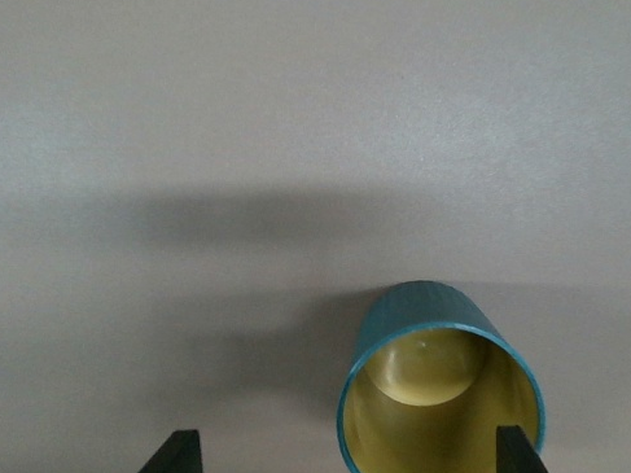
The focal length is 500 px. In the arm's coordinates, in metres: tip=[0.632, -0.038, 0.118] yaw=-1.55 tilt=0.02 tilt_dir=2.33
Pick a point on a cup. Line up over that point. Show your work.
Cup: at (439, 399)
Spot straight below the gripper: (356, 396)
Offset right in the image ≈ 0.040 m
Offset up in the image ≈ -0.041 m
Image right, in the arm's axes = (cos(yaw), sin(yaw)) = (cos(-1.55), sin(-1.55)) = (0.021, -1.000)
Image up, in the arm's axes = (-sin(yaw), cos(yaw)) = (1.000, 0.021)
Move = offset right * image right + offset up * image up = 0.040 * (0.021, -1.000) + (-0.041) * (1.000, 0.021) = (-0.040, -0.041) m
Goal = tip + move = (0.632, -0.038) + (-0.040, -0.041) = (0.592, -0.079) m
Distance to move = sqrt((-0.040)^2 + (-0.041)^2) = 0.057 m
Lined up before the move (within 0.02 m)? 0.057 >= 0.02, so no
